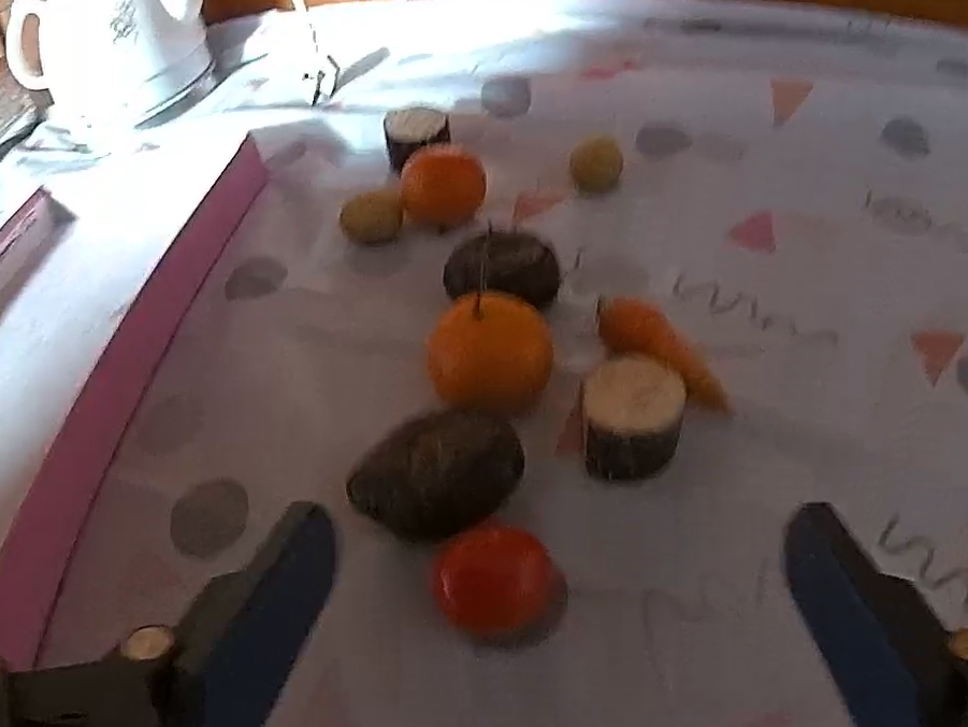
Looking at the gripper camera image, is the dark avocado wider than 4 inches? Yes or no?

No.

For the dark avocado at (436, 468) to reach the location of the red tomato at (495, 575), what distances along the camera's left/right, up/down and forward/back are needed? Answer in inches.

Right by 0.7 inches, then down by 0.9 inches, then back by 0.7 inches.

